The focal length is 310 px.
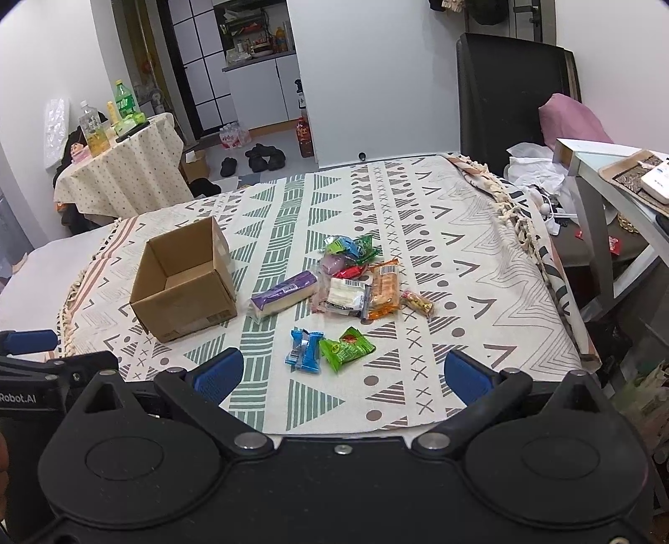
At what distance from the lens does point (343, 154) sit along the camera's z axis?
1.758 m

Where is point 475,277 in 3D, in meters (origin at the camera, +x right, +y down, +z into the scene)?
(0.211, 0.003, 0.466)

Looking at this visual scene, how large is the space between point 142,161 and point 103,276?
19.44 inches

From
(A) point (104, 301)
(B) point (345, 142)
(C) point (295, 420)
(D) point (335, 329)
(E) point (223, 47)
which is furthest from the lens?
(E) point (223, 47)

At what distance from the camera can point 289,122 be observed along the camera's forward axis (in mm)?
2671

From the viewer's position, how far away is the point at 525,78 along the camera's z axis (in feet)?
2.054

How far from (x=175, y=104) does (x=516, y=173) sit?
358.6 centimetres

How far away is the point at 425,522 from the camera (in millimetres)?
36

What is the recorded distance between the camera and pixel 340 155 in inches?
69.38

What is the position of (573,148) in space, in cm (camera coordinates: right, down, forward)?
(29.1, -16.1, 29.0)

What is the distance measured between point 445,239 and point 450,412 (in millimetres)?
320

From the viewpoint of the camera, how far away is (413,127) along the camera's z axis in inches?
64.58

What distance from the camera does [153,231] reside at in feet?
2.602

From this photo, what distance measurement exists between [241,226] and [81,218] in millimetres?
1297

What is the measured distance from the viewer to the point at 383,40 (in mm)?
1279

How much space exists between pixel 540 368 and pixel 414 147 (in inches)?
65.60

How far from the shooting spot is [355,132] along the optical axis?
5.447ft

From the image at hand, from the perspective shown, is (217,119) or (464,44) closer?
(464,44)

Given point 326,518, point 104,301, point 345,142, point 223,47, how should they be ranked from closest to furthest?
1. point 326,518
2. point 104,301
3. point 345,142
4. point 223,47

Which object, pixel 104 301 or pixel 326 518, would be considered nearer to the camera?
pixel 326 518

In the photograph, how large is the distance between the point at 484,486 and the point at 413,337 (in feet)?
1.251

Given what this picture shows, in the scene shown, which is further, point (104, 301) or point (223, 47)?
point (223, 47)

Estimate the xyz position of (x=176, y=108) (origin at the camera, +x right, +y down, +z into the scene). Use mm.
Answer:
(-1898, -1909, 2817)
